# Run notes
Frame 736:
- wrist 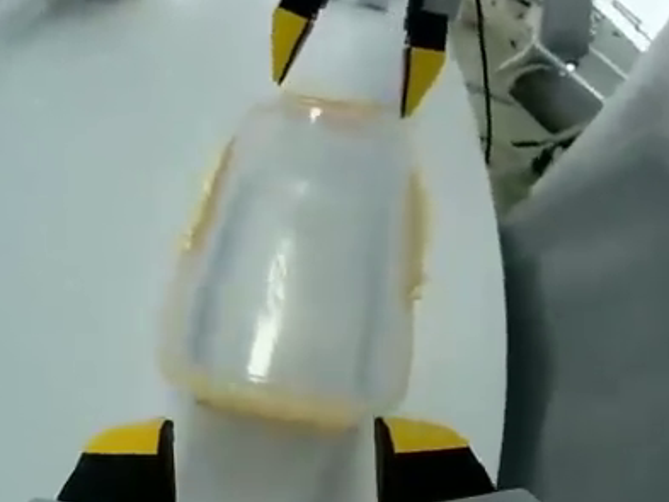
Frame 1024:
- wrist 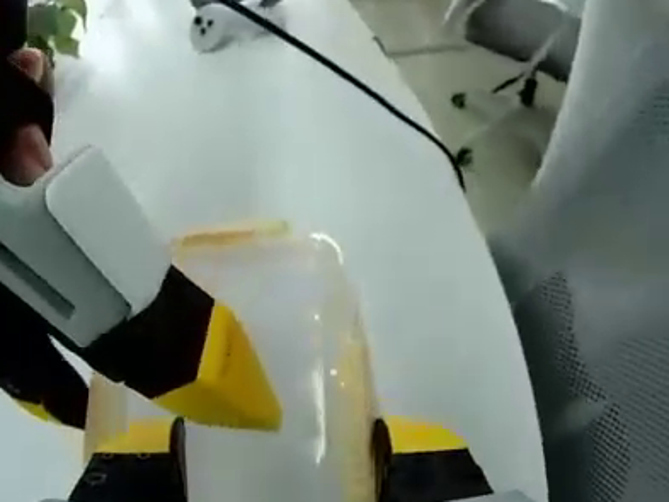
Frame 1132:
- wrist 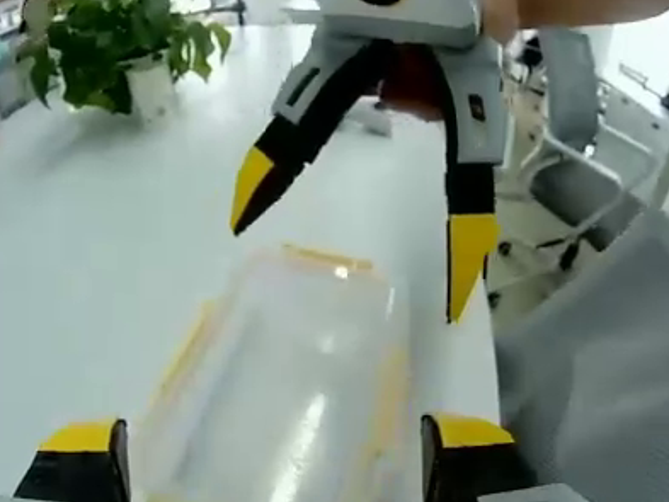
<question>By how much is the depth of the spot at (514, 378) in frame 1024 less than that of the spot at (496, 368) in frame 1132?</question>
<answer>9.6 centimeters</answer>
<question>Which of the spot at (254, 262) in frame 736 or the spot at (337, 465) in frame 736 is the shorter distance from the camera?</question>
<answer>the spot at (337, 465) in frame 736</answer>
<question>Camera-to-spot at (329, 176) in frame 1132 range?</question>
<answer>about 44.9 centimeters</answer>
